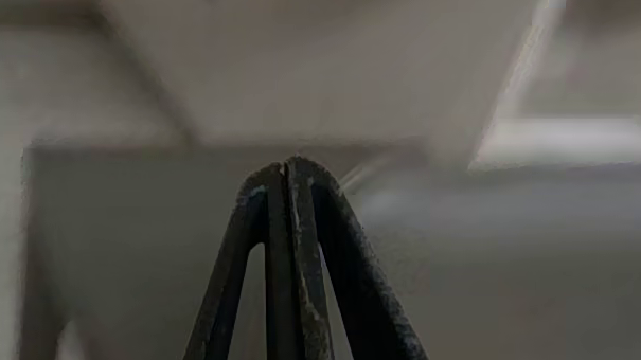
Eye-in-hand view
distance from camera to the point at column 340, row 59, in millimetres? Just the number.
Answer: 1193
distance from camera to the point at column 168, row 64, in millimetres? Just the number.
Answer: 1856
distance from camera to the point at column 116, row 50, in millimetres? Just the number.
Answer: 2249
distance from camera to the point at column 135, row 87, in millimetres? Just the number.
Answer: 2051
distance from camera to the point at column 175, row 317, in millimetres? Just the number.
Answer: 420
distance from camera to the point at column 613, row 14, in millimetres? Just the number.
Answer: 1415
